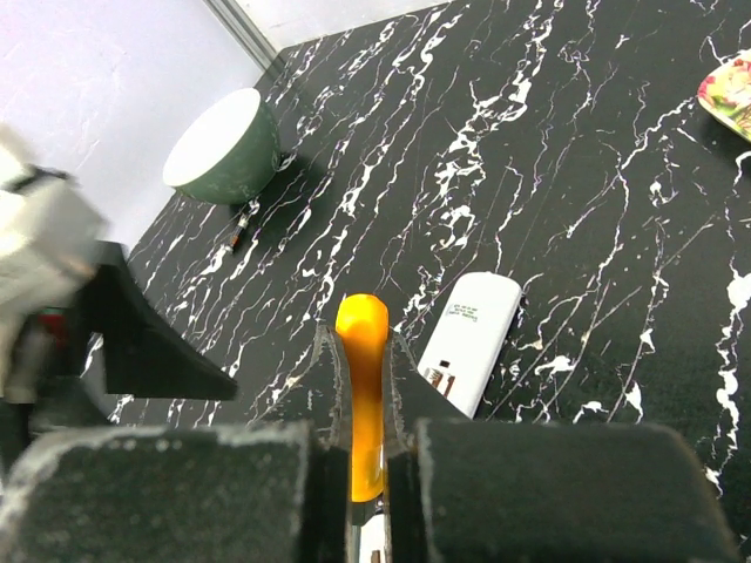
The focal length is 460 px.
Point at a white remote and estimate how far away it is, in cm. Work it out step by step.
Location: (465, 343)
Endpoints: (436, 326), (499, 351)
Span in pixels = sqrt((499 - 436)^2 + (351 - 326)^2) = 68 px
Actual span ≈ 4.2 cm
Distance = focal length * actual span / span in pixels = 460 * 4.2 / 68 = 28.4 cm
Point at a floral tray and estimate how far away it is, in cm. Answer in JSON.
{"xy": [723, 94], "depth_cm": 28.8}
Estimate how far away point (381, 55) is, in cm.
58.6
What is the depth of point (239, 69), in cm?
79.4
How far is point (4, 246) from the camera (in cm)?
14.8
